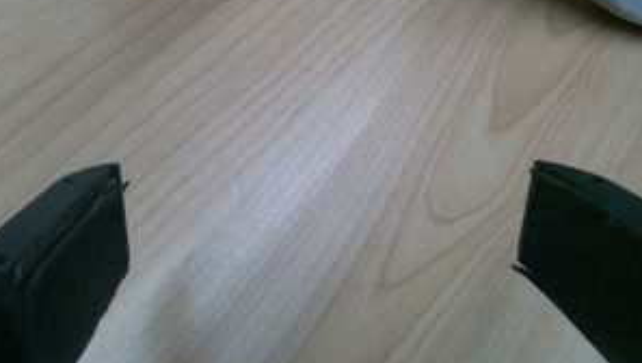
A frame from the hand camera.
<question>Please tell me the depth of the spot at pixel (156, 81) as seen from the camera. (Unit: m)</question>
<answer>0.160 m</answer>
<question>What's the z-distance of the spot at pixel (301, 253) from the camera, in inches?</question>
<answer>5.6 in</answer>
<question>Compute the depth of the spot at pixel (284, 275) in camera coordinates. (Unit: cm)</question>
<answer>14.0 cm</answer>
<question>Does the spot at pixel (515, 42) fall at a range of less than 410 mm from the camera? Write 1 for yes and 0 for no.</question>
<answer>1</answer>
